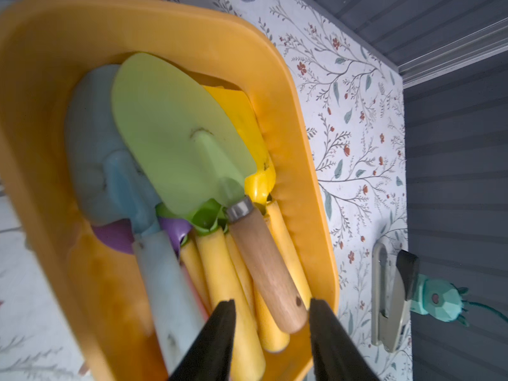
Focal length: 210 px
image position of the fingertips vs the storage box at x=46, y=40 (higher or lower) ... lower
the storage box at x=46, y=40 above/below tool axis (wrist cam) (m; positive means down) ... -0.101
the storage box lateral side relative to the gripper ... left
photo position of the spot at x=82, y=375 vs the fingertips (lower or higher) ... lower
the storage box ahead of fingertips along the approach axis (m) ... 0.048
